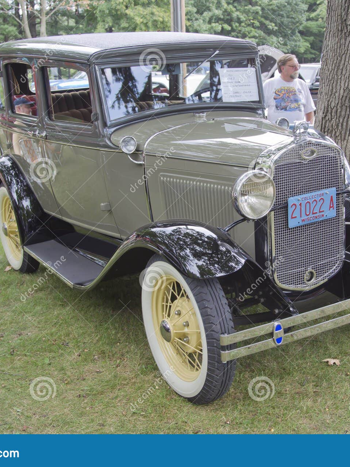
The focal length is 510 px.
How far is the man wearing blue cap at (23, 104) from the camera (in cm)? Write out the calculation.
Edges: (13, 104), (33, 104)
True size: about 17.0 cm
Apparent size = 33 - 13 = 20 px
Distance from the camera = focal length * true size / apparent size = 510 * 17.0 / 20 = 433.5 cm
